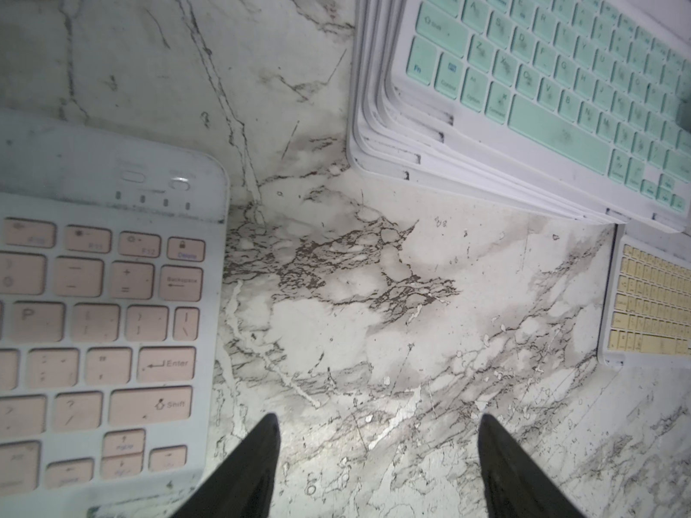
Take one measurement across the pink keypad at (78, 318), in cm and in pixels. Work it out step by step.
True span ≈ 9.9 cm
Edge pixels: (78, 221), (78, 484)
Apparent span = 484 - 221 = 263 px
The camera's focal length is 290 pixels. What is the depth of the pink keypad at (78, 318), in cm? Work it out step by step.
Distance from the camera = focal length * true span / apparent span = 290 * 9.9 / 263 = 10.9 cm
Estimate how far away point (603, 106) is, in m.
0.18
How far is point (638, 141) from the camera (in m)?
0.20
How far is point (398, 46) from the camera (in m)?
0.13
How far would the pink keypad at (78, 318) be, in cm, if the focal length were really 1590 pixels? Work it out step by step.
Distance from the camera = focal length * true span / apparent span = 1590 * 9.9 / 263 = 59.9 cm
